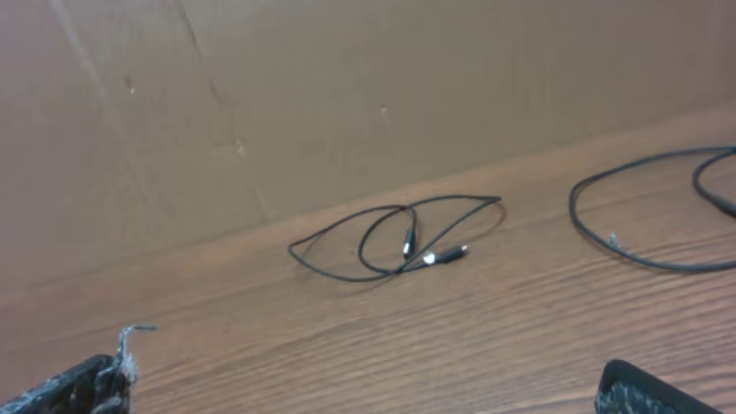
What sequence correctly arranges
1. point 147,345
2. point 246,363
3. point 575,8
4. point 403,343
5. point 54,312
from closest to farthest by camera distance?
point 403,343 < point 246,363 < point 147,345 < point 575,8 < point 54,312

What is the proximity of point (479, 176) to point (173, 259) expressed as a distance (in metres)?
0.418

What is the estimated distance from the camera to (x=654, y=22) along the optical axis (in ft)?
1.817

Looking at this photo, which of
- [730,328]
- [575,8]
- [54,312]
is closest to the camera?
[730,328]

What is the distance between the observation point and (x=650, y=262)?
36.7 cm

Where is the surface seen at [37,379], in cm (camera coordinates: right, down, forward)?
(-33.1, 17.3, 47.1)

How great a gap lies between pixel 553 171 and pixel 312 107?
30.0 cm

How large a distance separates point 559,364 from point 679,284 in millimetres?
115

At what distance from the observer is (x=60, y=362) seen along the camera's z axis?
1.596 ft

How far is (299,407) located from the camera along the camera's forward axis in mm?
341

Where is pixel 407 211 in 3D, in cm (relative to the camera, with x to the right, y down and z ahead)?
(4.7, 0.5, 56.9)

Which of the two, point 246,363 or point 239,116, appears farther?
point 239,116

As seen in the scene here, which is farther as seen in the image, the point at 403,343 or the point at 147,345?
the point at 147,345

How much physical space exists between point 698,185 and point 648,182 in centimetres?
4.5

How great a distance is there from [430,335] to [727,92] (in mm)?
520

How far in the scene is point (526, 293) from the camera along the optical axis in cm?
38.1

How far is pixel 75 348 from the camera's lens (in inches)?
19.76

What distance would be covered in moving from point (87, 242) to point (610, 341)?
0.664 metres

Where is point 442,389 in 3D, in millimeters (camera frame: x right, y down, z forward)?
(51, 124, 319)

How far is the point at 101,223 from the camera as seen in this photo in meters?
0.658

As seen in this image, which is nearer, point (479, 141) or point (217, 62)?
point (217, 62)

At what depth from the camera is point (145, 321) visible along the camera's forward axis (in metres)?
0.513

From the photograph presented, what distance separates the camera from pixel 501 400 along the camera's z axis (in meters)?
0.298
